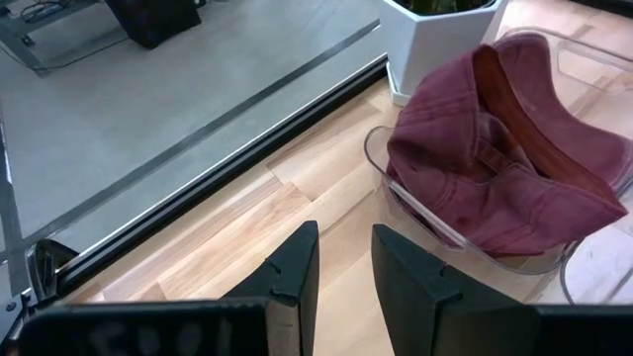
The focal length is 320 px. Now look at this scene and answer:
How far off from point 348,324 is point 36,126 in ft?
9.171

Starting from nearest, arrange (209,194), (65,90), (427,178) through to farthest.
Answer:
(427,178) < (209,194) < (65,90)

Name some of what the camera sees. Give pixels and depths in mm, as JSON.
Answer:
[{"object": "bin wall", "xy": [431, 214], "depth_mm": 258}, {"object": "white planter", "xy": [441, 36], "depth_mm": 332}]

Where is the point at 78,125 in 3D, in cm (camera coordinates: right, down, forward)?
(-161.3, -37.6, 212.3)

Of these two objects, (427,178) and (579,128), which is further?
(579,128)

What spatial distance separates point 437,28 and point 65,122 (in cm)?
262.0

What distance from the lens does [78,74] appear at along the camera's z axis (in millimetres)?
2477

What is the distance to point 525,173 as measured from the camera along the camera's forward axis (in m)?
0.273

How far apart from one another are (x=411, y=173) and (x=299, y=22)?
2455 mm

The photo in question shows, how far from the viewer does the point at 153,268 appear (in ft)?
1.193

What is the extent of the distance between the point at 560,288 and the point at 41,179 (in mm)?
2455

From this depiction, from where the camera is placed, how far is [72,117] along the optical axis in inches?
85.99

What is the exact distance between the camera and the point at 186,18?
2509 mm

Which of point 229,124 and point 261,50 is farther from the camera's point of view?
point 261,50

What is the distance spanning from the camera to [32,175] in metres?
1.907

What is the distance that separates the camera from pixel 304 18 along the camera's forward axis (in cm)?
243.8

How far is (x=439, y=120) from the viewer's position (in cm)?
26.6

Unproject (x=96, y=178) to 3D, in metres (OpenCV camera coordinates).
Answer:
(-1.266, -0.015, 1.802)
